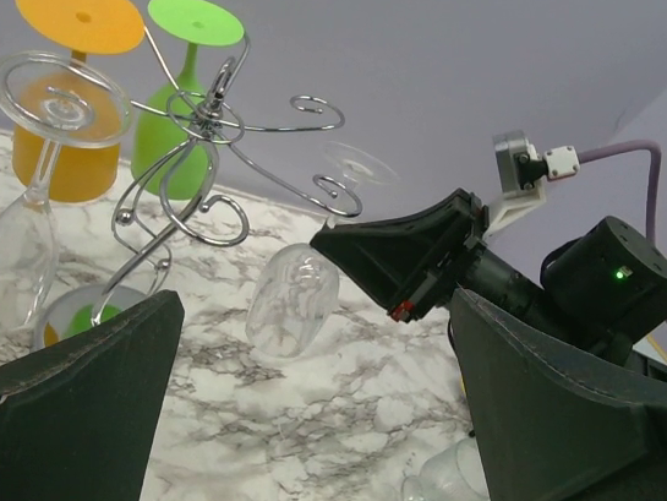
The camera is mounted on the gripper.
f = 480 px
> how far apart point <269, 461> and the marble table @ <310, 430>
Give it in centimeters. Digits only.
7.0
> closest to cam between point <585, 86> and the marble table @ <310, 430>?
marble table @ <310, 430>
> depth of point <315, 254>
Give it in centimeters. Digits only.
38.7
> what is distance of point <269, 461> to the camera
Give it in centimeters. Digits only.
54.6
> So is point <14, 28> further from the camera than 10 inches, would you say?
yes
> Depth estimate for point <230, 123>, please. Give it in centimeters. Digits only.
34.8
